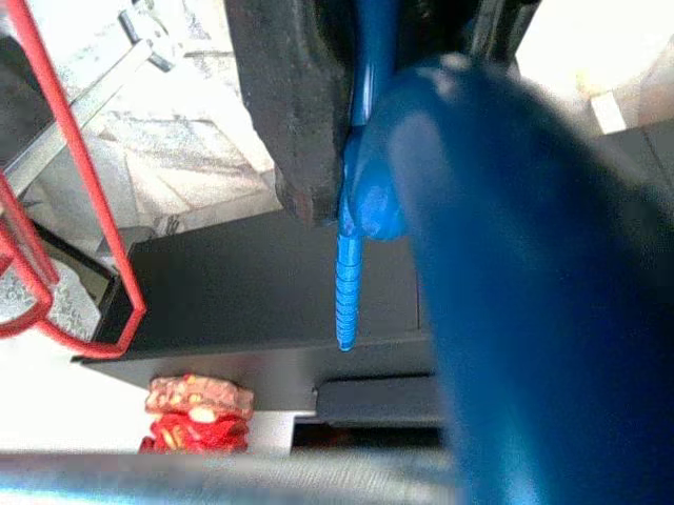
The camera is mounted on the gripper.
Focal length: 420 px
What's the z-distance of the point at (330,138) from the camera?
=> Around 67 mm.
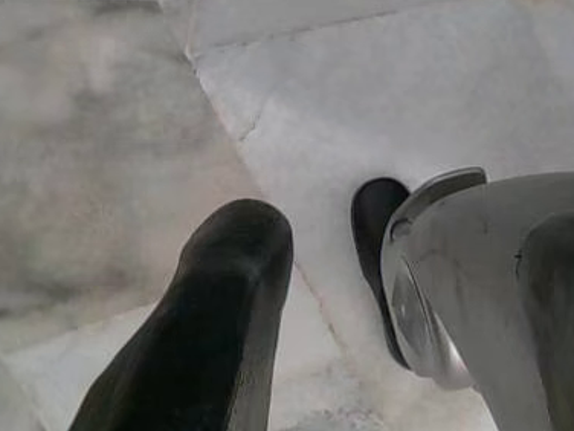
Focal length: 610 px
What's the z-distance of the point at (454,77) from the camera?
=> Around 574 mm.
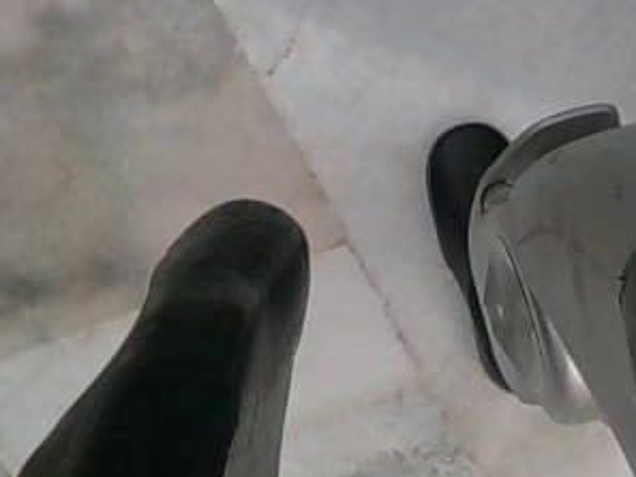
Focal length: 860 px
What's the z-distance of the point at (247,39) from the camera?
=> Around 582 mm.
